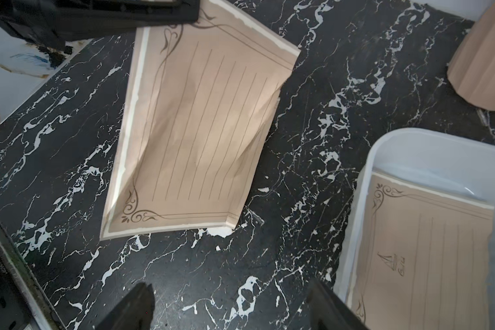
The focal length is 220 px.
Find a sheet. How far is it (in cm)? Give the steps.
Position in the image: (197, 132)
Endpoints: (148, 233), (231, 4)
Apparent span = sqrt((231 - 148)^2 + (233 - 4)^2) = 244 px
True span ≈ 18.9 cm
Depth = focal length * true span / apparent span = 220 * 18.9 / 244 = 17.0 cm
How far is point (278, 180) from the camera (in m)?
0.305
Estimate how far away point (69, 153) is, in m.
0.380
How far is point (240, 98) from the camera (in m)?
0.193
